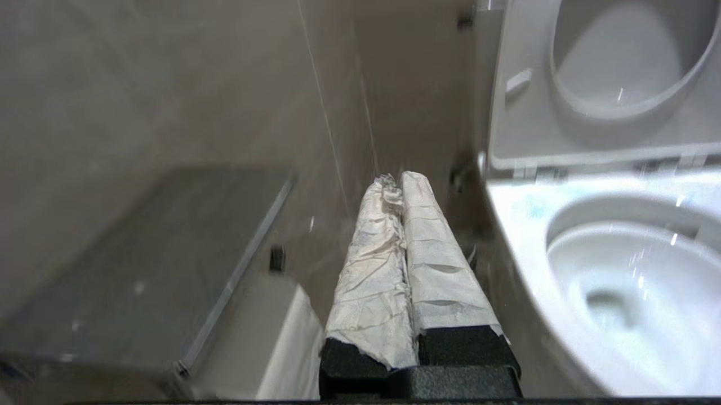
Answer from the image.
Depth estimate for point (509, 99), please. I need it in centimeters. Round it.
about 62 centimeters
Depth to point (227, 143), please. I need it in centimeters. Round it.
about 36 centimeters
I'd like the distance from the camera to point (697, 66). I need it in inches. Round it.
about 22 inches
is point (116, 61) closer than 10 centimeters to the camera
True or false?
false
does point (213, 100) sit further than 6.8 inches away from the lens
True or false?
true
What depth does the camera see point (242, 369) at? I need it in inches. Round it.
about 10 inches
